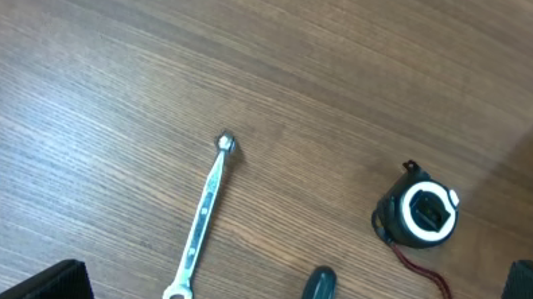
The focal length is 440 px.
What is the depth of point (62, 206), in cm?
30.4
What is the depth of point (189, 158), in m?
0.334
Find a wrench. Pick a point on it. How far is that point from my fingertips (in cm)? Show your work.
Where the fingertips would meet: pixel (295, 281), depth: about 9.5 cm
Wrench: pixel (179, 288), depth: about 30.4 cm
Ahead = object depth - fingertip depth = 30.4 - 9.5 = 20.9 cm
Right of the fingertips: about -8.3 cm
Down from the fingertips: about 7.9 cm
Distance = sqrt(ahead^2 + right^2 + down^2) = sqrt(20.9^2 + (-8.3)^2 + 7.9^2) = 23.8 cm
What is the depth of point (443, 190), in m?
0.338
